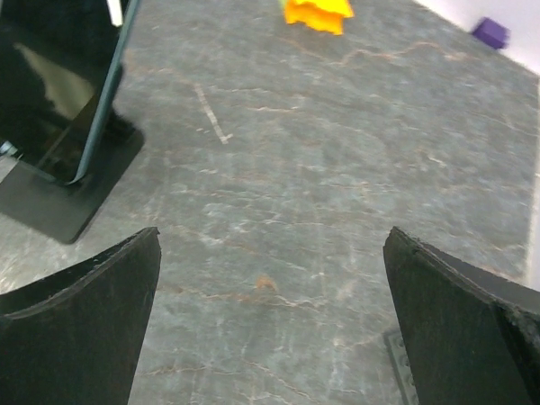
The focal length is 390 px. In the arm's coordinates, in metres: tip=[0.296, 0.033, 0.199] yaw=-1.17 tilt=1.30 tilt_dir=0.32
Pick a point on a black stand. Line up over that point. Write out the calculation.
Black stand: at (54, 207)
Where the gripper would land: (208, 297)
Gap right in the image ≈ -0.125 m
Gap up in the image ≈ 0.064 m
Image right, in the arm's axes = (cos(yaw), sin(yaw)) = (cos(-1.17), sin(-1.17)) = (0.390, -0.921)
Image up, in the arm's axes = (-sin(yaw), cos(yaw)) = (0.921, 0.390)
Move = gap right × image right + gap up × image up = -0.125 × (0.390, -0.921) + 0.064 × (0.921, 0.390) = (0.010, 0.140) m
Target = tip + move = (0.296, 0.033) + (0.010, 0.140) = (0.306, 0.173) m
Distance to move = √(0.010² + 0.140²) = 0.140 m
Already lined up (within 0.02 m)? 0.140 ≥ 0.02, so no
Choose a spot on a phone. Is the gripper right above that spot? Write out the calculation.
Phone: at (67, 11)
Where the gripper would land: (208, 297)
Gap right in the image ≈ -0.104 m
Gap up in the image ≈ 0.131 m
Image right, in the arm's axes = (cos(yaw), sin(yaw)) = (cos(-1.17), sin(-1.17)) = (0.390, -0.921)
Image up, in the arm's axes = (-sin(yaw), cos(yaw)) = (0.921, 0.390)
Move = gap right × image right + gap up × image up = -0.104 × (0.390, -0.921) + 0.131 × (0.921, 0.390) = (0.080, 0.147) m
Target = tip + move = (0.296, 0.033) + (0.080, 0.147) = (0.376, 0.180) m
Distance to move = √(0.080² + 0.147²) = 0.167 m
Lined up (within 0.02 m)? 0.167 ≥ 0.02, so no
